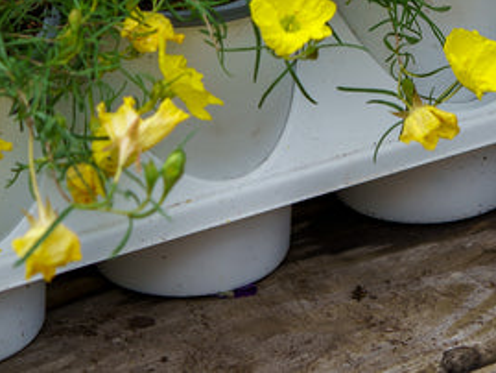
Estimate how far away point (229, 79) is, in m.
1.201
